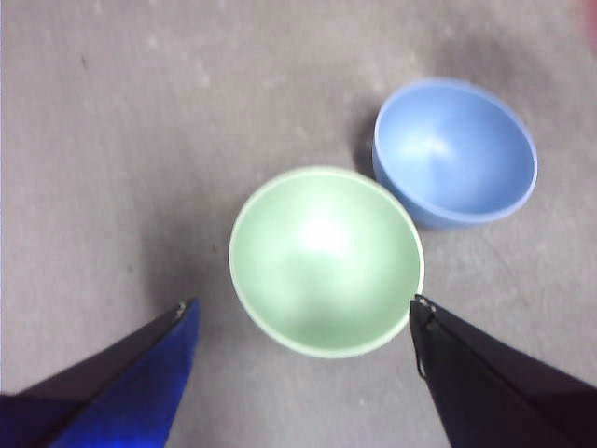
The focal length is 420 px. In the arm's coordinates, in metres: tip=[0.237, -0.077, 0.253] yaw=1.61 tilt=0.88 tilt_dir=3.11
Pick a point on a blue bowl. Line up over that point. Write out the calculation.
Blue bowl: at (454, 154)
Spot straight below the gripper: (279, 416)
Offset right in the picture ≈ 0.177 m
Offset up in the picture ≈ 0.253 m
Picture right, in the arm's axes = (cos(yaw), sin(yaw)) = (cos(1.61), sin(1.61)) = (-0.039, 0.999)
Picture up, in the arm's axes = (-sin(yaw), cos(yaw)) = (-0.999, -0.039)
Move = offset right * picture right + offset up * picture up = 0.177 * (-0.039, 0.999) + 0.253 * (-0.999, -0.039) = (-0.260, 0.167) m
New position = tip + move = (0.237, -0.077) + (-0.260, 0.167) = (-0.023, 0.090) m
Length of the move = sqrt((-0.260)^2 + 0.167^2) = 0.309 m
Lined up before moving (within 0.02 m)? 0.309 >= 0.02, so no
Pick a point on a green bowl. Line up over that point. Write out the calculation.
Green bowl: at (326, 254)
Spot straight below the gripper: (279, 416)
Offset right in the picture ≈ 0.039 m
Offset up in the picture ≈ 0.138 m
Picture right, in the arm's axes = (cos(yaw), sin(yaw)) = (cos(1.61), sin(1.61)) = (-0.039, 0.999)
Picture up, in the arm's axes = (-sin(yaw), cos(yaw)) = (-0.999, -0.039)
Move = offset right * picture right + offset up * picture up = 0.039 * (-0.039, 0.999) + 0.138 * (-0.999, -0.039) = (-0.139, 0.034) m
New position = tip + move = (0.237, -0.077) + (-0.139, 0.034) = (0.098, -0.043) m
Length of the move = sqrt((-0.139)^2 + 0.034^2) = 0.143 m
Lined up before moving (within 0.02 m)? 0.143 >= 0.02, so no
